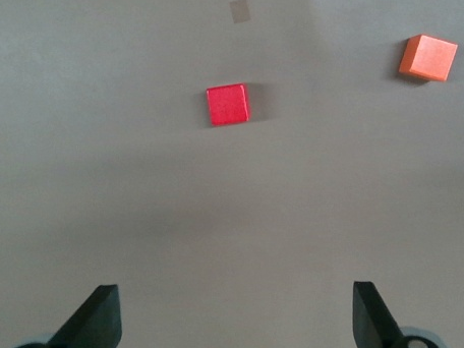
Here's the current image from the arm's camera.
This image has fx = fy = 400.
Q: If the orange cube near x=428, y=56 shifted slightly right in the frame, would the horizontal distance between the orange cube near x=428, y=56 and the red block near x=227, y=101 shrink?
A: no
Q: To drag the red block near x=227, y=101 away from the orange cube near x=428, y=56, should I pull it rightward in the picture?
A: no
